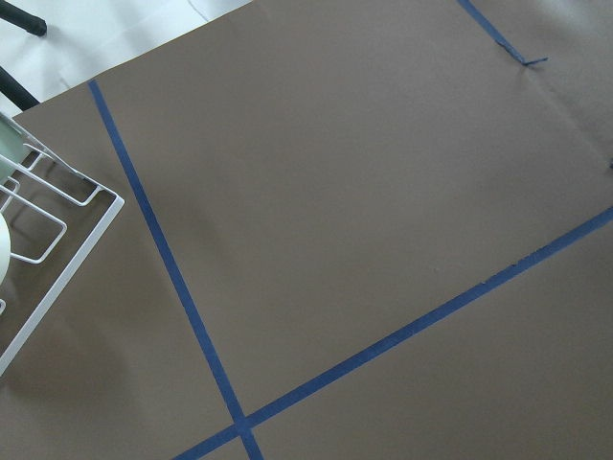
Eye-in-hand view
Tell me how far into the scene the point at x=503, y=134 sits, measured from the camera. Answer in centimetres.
Approximately 42.5 centimetres.
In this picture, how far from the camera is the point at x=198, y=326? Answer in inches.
15.3 inches from the camera.
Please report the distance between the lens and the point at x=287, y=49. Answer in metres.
0.481 metres or so.
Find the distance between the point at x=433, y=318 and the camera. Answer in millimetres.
That's 374 millimetres.
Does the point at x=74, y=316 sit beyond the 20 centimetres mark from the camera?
Yes
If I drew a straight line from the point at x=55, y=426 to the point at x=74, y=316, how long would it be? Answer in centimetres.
About 9.2 centimetres apart.
